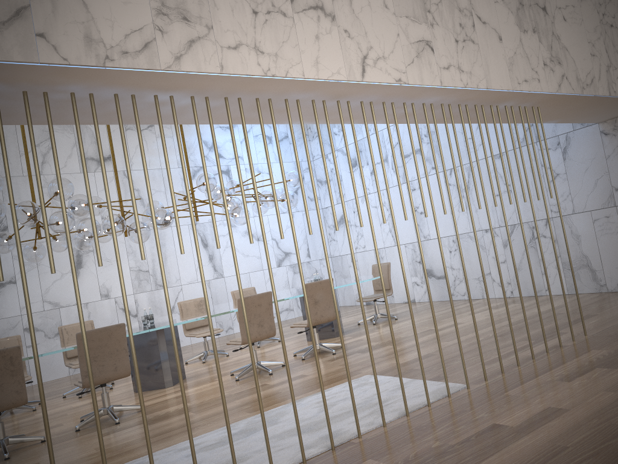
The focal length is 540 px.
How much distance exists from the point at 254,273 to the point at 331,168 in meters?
3.19

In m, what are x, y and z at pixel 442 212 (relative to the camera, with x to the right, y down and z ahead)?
(2.61, -0.38, 10.45)

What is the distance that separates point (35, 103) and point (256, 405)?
132 inches

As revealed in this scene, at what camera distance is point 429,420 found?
3868 millimetres

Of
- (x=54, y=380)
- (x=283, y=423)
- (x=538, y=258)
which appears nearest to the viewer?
(x=283, y=423)

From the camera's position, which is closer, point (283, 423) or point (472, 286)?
point (283, 423)

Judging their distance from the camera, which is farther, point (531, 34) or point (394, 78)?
point (531, 34)

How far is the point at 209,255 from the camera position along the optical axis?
38.3ft

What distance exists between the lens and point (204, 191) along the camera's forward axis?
23.9 feet

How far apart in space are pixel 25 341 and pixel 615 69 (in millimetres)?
9923

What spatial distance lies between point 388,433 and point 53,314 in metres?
7.97

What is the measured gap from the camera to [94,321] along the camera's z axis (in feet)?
33.3

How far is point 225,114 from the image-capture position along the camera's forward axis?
4.09m

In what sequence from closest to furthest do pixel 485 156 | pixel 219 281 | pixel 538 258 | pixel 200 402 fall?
pixel 485 156 → pixel 200 402 → pixel 538 258 → pixel 219 281

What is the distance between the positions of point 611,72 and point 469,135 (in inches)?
142

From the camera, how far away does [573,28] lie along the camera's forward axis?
19.0 feet

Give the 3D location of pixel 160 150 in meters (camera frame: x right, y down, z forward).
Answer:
(-3.15, -1.73, 11.39)

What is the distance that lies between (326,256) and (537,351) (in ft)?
9.09

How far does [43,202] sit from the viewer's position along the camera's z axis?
283 cm

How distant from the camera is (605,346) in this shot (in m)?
5.00

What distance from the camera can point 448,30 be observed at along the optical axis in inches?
179

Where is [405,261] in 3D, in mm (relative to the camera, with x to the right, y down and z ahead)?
(2055, 625, 11425)

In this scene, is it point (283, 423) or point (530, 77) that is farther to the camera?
point (530, 77)
